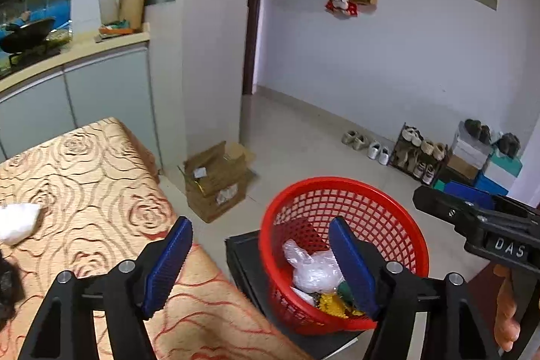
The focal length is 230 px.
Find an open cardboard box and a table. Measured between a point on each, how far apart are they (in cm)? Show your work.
Open cardboard box: at (217, 181), depth ≈ 96.7 cm
Table: at (107, 175), depth ≈ 26.2 cm
Gap in the image plane ≈ 7.0 cm
Depth gap = 96.7 − 26.2 = 70.5 cm
Total distance = √(gap in the image plane² + depth gap²) = √(7.0² + 70.5²) = 70.8 cm
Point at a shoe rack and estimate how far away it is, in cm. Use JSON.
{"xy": [420, 153], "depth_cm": 134.3}
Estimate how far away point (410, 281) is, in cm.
6.1
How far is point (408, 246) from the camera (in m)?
0.244
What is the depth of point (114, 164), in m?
0.280
